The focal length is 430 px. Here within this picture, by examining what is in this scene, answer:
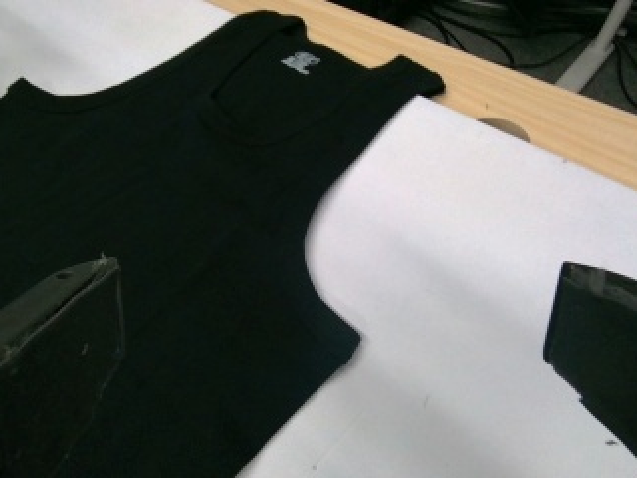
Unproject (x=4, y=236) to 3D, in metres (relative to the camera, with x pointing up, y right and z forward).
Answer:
(0.002, -0.209, 0.273)

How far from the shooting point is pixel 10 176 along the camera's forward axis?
0.30 metres

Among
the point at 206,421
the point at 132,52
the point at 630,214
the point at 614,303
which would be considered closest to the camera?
the point at 614,303

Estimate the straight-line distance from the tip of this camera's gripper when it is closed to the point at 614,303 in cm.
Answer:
6.1

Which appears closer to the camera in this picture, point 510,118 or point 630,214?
point 630,214

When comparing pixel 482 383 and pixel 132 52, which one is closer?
pixel 482 383

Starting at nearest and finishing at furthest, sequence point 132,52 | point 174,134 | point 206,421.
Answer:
point 206,421 → point 174,134 → point 132,52

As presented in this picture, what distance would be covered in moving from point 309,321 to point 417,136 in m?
0.16

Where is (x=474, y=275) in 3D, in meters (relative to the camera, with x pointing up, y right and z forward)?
(-0.020, 0.086, 0.245)

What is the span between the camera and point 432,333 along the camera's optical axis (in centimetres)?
22.7

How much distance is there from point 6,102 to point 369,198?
0.32 metres

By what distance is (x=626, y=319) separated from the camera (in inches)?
2.96

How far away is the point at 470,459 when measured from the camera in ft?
0.64

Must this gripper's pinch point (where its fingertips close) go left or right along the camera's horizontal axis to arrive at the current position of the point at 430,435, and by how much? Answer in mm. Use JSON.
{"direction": "right", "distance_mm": 50}

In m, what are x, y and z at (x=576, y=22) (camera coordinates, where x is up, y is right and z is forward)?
(0.713, 0.848, 1.476)

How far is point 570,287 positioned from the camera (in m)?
0.09

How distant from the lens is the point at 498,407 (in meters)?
0.21

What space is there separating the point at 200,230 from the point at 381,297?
0.12m

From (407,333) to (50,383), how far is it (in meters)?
0.19

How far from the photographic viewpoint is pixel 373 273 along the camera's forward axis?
24.9 cm

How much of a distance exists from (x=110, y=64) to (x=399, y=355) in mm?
352

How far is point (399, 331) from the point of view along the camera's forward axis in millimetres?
229

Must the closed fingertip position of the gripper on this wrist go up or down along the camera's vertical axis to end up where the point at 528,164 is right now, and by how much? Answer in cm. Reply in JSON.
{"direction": "up", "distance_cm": 5.5}

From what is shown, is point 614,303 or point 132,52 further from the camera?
point 132,52

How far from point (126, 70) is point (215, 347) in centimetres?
27.8

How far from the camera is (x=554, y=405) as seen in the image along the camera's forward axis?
0.673 ft

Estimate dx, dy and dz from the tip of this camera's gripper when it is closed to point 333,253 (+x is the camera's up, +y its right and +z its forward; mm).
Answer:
(-2, 7, 145)
